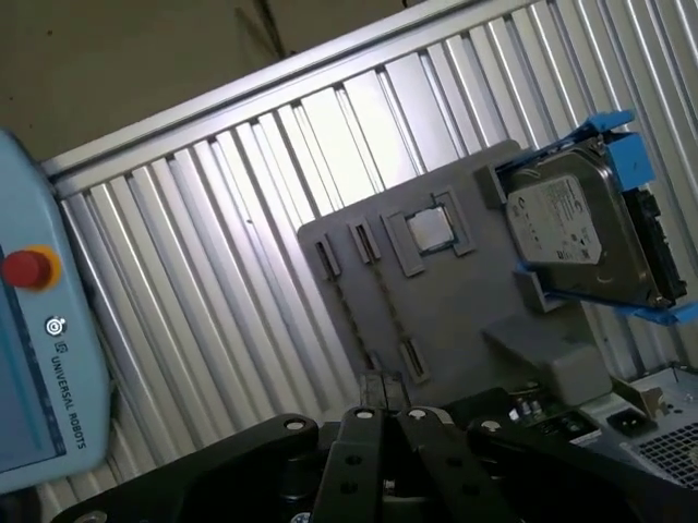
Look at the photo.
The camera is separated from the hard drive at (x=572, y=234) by 0.277 meters.
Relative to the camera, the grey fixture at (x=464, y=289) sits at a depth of 0.374 meters.
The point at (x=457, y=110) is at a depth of 0.372 meters.
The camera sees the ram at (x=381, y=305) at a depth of 0.373 meters.
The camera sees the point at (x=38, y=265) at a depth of 0.328 meters.
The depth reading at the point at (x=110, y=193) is 0.375 meters.
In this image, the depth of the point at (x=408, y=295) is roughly 0.374 meters.
